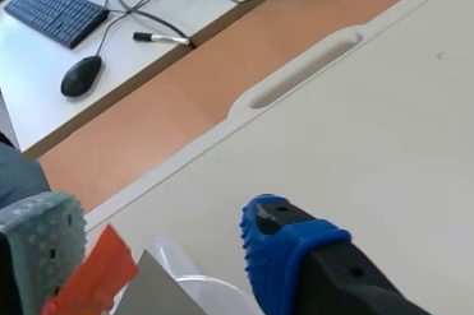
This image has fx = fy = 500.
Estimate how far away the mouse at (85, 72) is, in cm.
96.1
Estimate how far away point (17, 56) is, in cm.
109.4
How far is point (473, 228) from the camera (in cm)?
27.1
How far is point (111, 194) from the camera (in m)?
0.734
